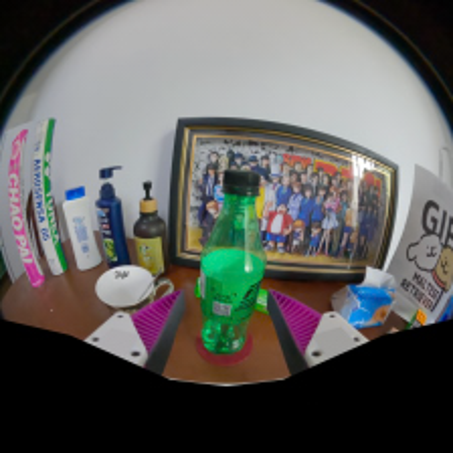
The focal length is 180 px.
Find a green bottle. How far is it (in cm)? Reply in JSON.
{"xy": [233, 257], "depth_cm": 14.7}
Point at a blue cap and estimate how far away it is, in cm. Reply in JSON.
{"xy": [77, 193], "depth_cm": 28.8}
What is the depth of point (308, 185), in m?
0.362
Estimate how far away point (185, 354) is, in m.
0.206
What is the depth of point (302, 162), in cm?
35.8
